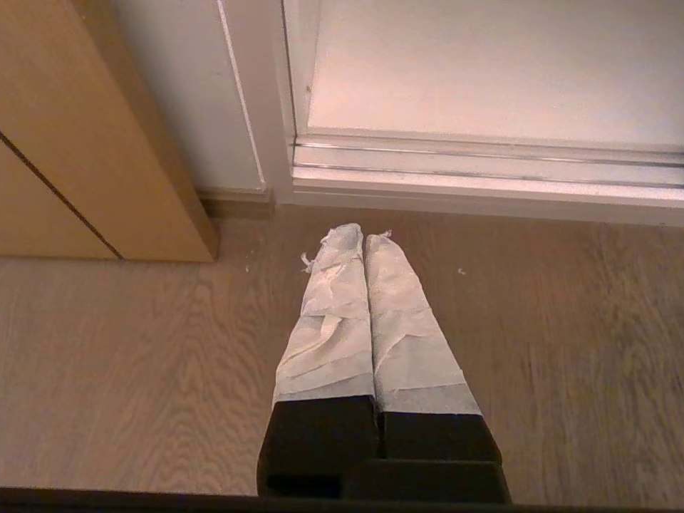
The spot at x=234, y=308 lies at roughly 742 mm from the camera.
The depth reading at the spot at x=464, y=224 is 822 mm.
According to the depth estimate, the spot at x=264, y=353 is 714 mm from the camera.
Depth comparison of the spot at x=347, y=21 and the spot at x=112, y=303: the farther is the spot at x=347, y=21.
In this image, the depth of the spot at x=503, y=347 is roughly 730 mm.
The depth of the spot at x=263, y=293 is 755 mm.
